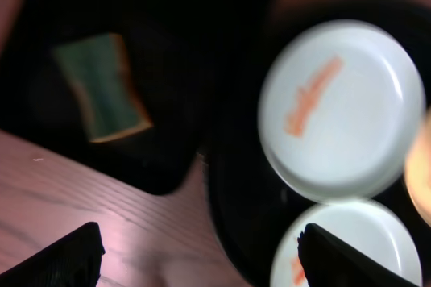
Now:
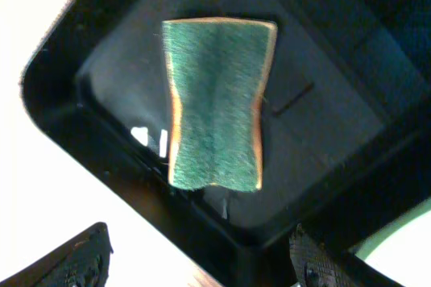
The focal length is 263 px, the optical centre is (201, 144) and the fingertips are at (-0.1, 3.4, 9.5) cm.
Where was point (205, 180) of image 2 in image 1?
[113, 132]
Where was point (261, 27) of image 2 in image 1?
[105, 37]
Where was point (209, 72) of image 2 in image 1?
[89, 68]
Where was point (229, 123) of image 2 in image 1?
[111, 92]
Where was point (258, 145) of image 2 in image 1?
[133, 99]
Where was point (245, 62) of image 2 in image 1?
[105, 56]
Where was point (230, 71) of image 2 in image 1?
[100, 63]
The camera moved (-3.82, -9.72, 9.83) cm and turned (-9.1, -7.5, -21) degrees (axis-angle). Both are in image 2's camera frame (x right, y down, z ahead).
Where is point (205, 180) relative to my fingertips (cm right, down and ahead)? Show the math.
Same point in image 1: (113, 132)
Lens distortion: small
With the camera's turn undone = (113, 132) rotated by (9.1, 7.5, 21) degrees = (165, 67)
Disparity in y = 67 - 180 = -113 px
Pixels from centre = 67 - 144 = -77 px
Depth = (focal length * move down - pixels from centre * move ahead) / disparity = (263 * (-9.72) - (-77) * 9.83) / (-113) = (-2556.36 - (-756.91)) / (-113) = -1799.45 / (-113) = 15.9 cm
Right of the camera = (x - centre x) * depth / focal length = (205 - 201) * 15.9 / 263 = 0.2 cm
Down from the camera = (y - centre y) * depth / focal length = (180 - 144) * 15.9 / 263 = 2.2 cm
Offset = (right, down, depth) - fingertips = (0.2, 2.2, 15.9) - (-0.1, 3.4, 9.5) = (0.3, -1.2, 6.4) cm
Between the fingers? no
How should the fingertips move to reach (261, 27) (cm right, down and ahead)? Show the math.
Same point in image 1: (105, 37)
Lens distortion: small
With the camera's turn undone = (105, 37) rotated by (9.1, 7.5, 21) degrees = (189, -34)
Disparity in x = 189 - 261 = -72 px
Pixels from centre = 189 - 201 = -12 px
Depth = (focal length * move right - pixels from centre * move ahead) / disparity = (263 * (-3.82) - (-12) * 9.83) / (-72) = (-1004.66 - (-117.96)) / (-72) = -886.7 / (-72) = 12.3 cm
Right of the camera = (x - centre x) * depth / focal length = (261 - 201) * 12.3 / 263 = 2.8 cm
Down from the camera = (y - centre y) * depth / focal length = (27 - 144) * 12.3 / 263 = -5.5 cm
Offset = (right, down, depth) - fingertips = (2.8, -5.5, 12.3) - (-0.1, 3.4, 9.5) = (2.9, -8.9, 2.8) cm
Between the fingers? no
